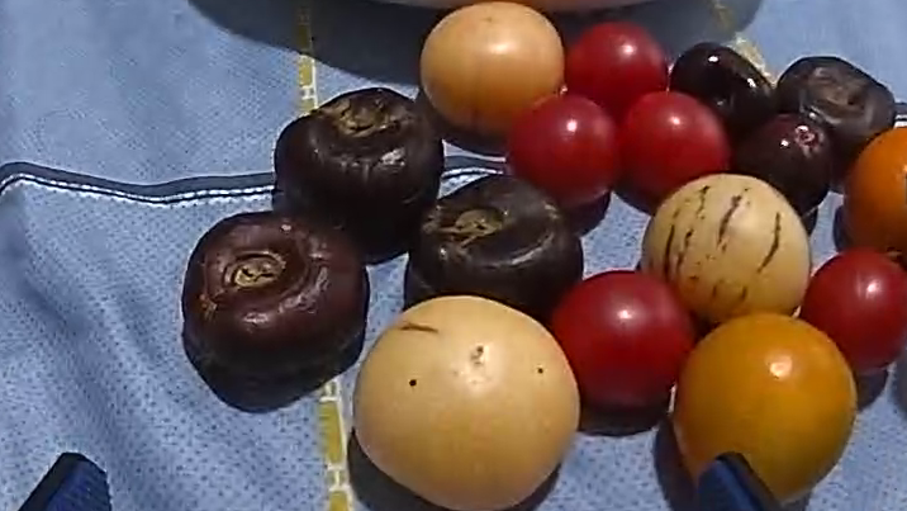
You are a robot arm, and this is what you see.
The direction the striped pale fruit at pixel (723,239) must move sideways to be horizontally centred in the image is left.
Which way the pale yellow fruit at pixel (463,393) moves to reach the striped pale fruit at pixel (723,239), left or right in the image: right.
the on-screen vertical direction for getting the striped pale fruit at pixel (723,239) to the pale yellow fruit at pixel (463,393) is down
